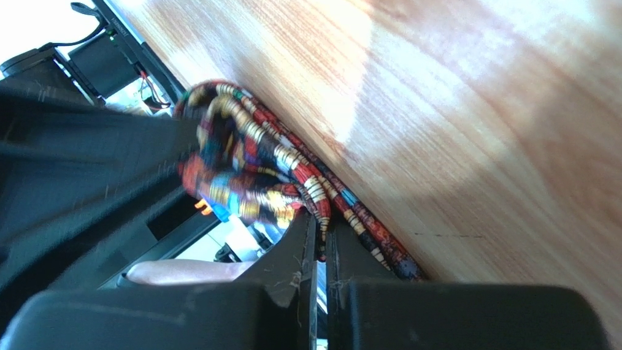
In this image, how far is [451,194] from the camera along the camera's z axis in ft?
0.244

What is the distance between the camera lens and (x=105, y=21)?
467 millimetres

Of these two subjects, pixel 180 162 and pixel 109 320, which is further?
pixel 180 162

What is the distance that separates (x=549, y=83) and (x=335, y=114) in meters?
0.060

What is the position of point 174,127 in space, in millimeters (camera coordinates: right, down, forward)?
(-53, -18, 155)

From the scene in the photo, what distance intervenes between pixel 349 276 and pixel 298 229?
0.120 feet

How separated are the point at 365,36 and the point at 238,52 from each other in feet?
0.263

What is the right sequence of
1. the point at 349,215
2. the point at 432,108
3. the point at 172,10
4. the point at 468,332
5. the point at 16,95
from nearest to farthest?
the point at 468,332 → the point at 432,108 → the point at 349,215 → the point at 16,95 → the point at 172,10

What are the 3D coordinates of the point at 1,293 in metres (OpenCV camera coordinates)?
(-0.112, 0.043, 0.146)

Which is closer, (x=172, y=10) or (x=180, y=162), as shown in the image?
(x=180, y=162)

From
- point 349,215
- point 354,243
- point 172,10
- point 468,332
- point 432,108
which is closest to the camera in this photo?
point 468,332

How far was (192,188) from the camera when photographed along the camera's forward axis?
16.4cm

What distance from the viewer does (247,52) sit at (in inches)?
4.98

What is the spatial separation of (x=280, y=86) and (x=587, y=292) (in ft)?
0.304

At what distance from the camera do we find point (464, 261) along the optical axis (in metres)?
0.090

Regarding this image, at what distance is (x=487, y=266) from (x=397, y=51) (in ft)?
0.163

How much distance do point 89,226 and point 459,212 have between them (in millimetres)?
141

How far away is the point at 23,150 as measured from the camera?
0.471 ft

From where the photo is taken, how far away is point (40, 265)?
0.150 meters

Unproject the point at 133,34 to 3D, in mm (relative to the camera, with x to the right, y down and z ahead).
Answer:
(-193, -153, 435)

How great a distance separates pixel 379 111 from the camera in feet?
0.256

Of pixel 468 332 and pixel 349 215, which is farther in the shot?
pixel 349 215

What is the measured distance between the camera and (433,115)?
2.46 inches
